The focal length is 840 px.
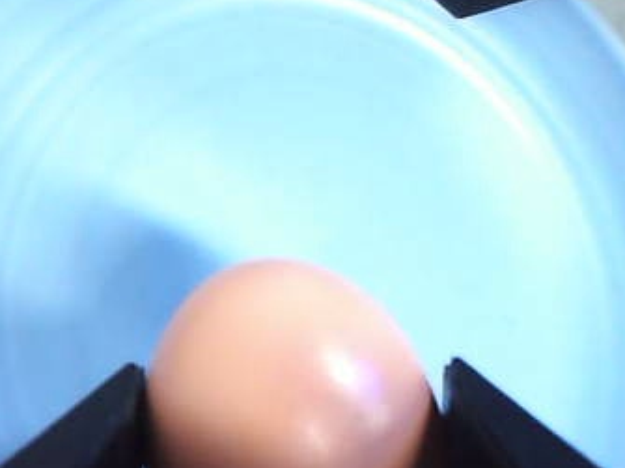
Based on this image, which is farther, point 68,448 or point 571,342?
point 571,342

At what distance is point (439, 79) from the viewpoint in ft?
0.759

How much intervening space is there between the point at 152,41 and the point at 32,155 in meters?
0.042

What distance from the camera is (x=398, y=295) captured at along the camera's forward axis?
0.224m

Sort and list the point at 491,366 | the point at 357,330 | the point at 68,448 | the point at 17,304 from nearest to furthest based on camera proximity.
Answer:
the point at 68,448 → the point at 357,330 → the point at 17,304 → the point at 491,366

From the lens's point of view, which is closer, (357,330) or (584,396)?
(357,330)

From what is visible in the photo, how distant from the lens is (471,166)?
23.3 cm

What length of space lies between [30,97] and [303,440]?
13.1cm

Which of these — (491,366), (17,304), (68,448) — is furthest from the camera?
(491,366)

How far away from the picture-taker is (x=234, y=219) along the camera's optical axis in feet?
0.717

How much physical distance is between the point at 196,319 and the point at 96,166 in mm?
102

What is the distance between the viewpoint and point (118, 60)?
214 mm

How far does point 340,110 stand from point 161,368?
12.1 centimetres

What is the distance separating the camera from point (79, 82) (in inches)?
8.31

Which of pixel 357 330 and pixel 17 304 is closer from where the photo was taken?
pixel 357 330

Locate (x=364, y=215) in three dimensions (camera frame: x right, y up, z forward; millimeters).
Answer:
(14, 5, 226)

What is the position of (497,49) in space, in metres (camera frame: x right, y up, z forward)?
(0.051, 0.051, 0.230)

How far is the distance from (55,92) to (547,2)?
0.432ft

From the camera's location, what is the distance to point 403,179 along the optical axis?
0.751 ft

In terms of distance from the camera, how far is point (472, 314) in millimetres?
227

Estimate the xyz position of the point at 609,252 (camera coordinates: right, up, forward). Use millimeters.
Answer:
(84, -5, 241)

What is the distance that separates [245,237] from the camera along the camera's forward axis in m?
0.219
